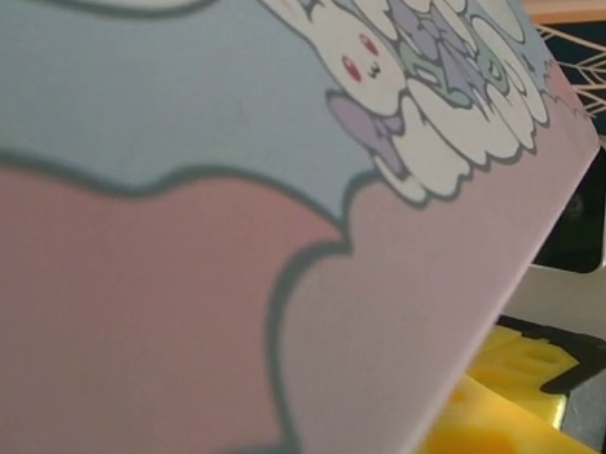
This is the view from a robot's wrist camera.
Could you figure out which of the spot at pixel (544, 411) and the spot at pixel (555, 232) is farther away? The spot at pixel (555, 232) is farther.
what is distance of the spot at pixel (603, 377) to the camera That's 14.6 centimetres.
Report the depth value at the spot at pixel (527, 343). Depth: 16.2 centimetres.
How far does the spot at pixel (585, 431) lie from the point of view of this shot? 14.3 centimetres or so.
Distance from camera to the spot at pixel (599, 403): does it exceed 30 centimetres? Yes or no? no
I'm wondering how far the spot at pixel (599, 403) is from the spot at pixel (544, 411). Close to 3.5 centimetres.
So how far away from us is the spot at pixel (597, 343) in this picture? Approximately 16.5 centimetres.
Now find how far the spot at pixel (527, 343) is from the spot at pixel (555, 232). Around 4.4 centimetres.
